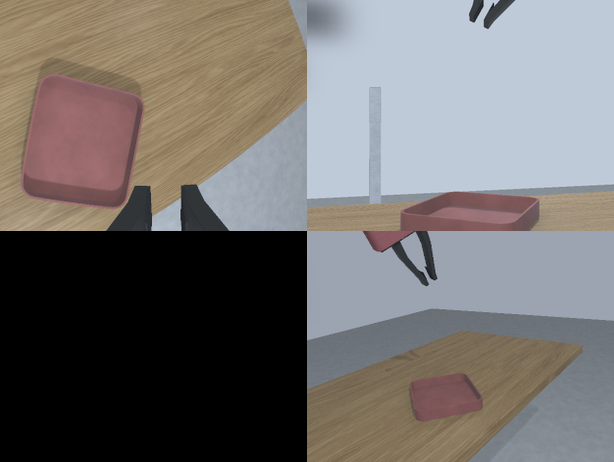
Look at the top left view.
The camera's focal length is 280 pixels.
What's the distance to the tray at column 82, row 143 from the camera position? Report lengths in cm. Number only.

42.2

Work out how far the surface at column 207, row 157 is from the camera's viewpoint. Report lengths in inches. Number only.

20.5

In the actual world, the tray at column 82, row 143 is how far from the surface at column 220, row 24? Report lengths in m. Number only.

0.346

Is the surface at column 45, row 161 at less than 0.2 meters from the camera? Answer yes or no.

no

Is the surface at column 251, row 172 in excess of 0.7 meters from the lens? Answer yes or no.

yes

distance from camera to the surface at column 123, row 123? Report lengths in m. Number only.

0.449

